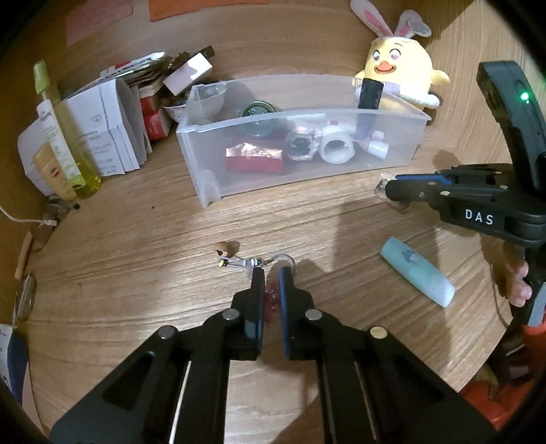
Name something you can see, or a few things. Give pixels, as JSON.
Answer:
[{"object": "thin cord", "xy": [251, 262]}]

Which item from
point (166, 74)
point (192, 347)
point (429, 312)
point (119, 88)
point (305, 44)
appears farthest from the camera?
point (305, 44)

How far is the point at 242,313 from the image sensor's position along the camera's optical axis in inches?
3.15

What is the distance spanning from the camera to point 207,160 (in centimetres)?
15.3

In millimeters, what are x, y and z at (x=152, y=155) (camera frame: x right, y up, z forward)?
(-176, 95, 259)

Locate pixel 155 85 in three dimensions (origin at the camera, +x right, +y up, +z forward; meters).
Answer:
(-0.166, 0.190, 0.216)

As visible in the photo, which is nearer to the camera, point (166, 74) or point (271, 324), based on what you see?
point (271, 324)

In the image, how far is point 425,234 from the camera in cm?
15.5

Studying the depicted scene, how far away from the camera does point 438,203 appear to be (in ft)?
0.341

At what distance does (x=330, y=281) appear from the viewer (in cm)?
13.6

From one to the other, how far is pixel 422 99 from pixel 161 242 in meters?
0.416

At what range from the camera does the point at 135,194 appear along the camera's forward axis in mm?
206

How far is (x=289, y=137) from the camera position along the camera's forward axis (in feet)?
0.519

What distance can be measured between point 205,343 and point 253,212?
0.424 feet

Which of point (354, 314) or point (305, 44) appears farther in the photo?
point (305, 44)

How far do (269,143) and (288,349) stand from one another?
14.2cm

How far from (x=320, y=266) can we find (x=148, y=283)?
131 mm

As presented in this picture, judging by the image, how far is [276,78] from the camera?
24.4 cm
